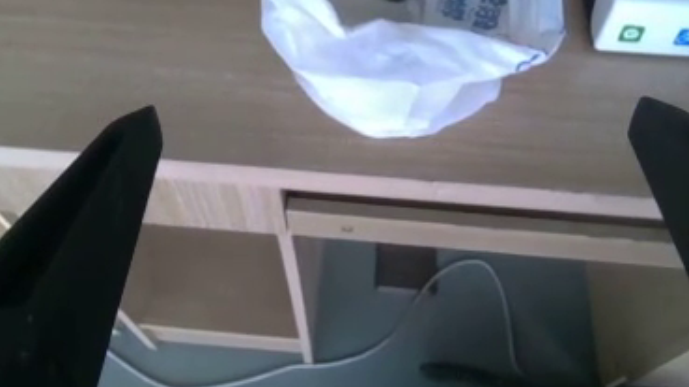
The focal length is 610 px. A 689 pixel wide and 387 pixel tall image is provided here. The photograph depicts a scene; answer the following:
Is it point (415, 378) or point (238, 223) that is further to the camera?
point (415, 378)

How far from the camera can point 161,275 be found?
3.451 feet

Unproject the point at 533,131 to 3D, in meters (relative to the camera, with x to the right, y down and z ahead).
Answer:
(0.147, -0.048, 0.477)

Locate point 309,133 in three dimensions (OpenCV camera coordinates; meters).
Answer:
(-0.027, -0.046, 0.467)

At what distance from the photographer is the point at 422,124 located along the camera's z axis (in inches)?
16.81

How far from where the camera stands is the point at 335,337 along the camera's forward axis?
1.116 m

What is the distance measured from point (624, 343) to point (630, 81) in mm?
627

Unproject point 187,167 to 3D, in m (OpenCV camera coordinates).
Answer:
(-0.116, -0.020, 0.455)

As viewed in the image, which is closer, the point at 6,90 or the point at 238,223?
the point at 6,90

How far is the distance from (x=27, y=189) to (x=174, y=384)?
62.4cm

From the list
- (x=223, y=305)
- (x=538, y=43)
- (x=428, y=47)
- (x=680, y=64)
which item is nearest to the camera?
(x=428, y=47)

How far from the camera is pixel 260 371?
1.087 m

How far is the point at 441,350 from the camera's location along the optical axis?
43.70 inches

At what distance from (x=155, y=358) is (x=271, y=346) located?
0.209m

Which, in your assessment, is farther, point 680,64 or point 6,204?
point 6,204

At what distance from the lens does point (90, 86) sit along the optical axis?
19.10 inches

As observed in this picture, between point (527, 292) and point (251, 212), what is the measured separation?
2.487 feet

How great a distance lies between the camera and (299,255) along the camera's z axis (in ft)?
2.318

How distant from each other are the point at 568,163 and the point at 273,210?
25.2 cm

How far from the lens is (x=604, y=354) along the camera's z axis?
1.067 metres

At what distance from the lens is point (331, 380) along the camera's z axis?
1083 mm

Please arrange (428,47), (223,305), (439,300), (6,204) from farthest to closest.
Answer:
(439,300) → (223,305) → (6,204) → (428,47)

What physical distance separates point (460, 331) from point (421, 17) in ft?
2.417
